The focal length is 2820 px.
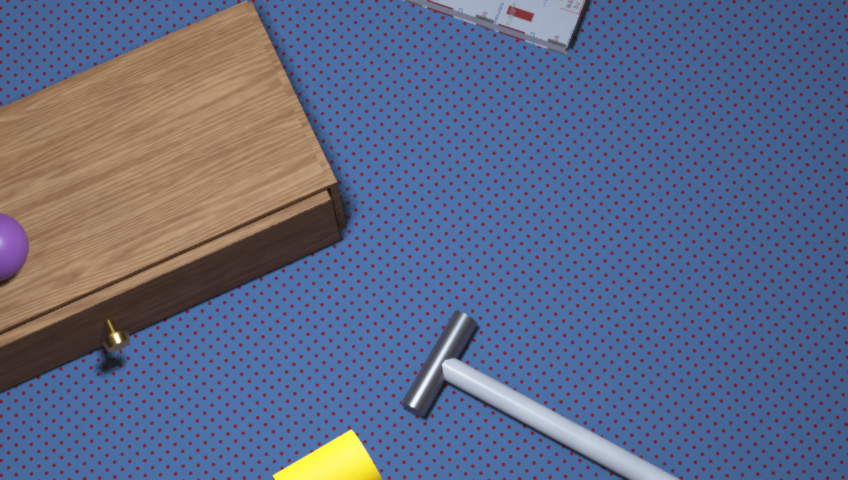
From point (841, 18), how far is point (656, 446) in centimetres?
50.1

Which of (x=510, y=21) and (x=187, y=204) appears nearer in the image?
(x=187, y=204)

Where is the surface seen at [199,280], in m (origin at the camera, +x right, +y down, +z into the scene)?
(-0.224, 0.040, 2.813)

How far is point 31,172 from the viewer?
2.773m

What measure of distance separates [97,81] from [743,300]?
68.9 cm

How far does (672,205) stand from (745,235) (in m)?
0.081

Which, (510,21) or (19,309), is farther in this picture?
(510,21)

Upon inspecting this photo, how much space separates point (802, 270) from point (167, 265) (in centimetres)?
64.9

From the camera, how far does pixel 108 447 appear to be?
284.7 cm

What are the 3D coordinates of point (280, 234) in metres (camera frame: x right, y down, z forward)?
(-0.142, -0.005, 2.792)

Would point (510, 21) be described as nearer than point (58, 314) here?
No

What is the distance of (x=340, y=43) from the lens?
2.965 metres

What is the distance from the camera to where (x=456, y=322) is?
2845 mm

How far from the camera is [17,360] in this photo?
109.91 inches

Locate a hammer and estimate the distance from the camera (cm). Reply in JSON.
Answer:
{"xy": [514, 403], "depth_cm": 281.9}

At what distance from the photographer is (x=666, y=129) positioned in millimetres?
2925

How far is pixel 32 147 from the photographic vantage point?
2.781 m

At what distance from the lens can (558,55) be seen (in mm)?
2953
